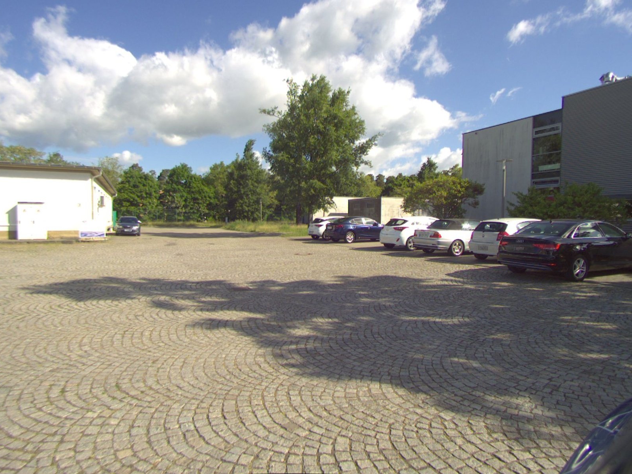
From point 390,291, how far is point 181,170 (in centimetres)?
7062

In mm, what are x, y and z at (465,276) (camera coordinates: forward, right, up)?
(10526, 3888, -983)

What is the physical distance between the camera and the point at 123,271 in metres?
11.4

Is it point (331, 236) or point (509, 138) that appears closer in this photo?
point (331, 236)

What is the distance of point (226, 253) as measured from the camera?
16750 millimetres

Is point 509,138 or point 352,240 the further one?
point 509,138

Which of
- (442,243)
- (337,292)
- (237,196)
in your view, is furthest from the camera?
(237,196)

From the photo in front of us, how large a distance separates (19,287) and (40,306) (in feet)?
7.69

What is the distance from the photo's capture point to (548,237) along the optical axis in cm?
971

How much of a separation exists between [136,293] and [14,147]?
7251 cm

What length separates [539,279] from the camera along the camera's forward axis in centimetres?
1004

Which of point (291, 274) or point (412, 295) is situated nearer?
point (412, 295)

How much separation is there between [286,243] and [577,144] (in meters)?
18.4

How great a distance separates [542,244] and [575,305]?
2.77 meters

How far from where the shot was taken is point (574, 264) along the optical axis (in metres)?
9.62

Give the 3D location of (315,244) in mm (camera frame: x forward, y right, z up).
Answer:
(21264, -40, -381)

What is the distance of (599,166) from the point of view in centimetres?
2347

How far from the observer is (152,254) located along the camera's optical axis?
1646 centimetres

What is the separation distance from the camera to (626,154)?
22302mm

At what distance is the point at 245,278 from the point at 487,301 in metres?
6.00

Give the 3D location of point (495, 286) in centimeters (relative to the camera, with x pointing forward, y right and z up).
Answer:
(914, 405, -107)

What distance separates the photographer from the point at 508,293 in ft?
27.4

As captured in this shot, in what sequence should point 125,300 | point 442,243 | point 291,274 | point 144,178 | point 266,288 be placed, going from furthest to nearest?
point 144,178 → point 442,243 → point 291,274 → point 266,288 → point 125,300
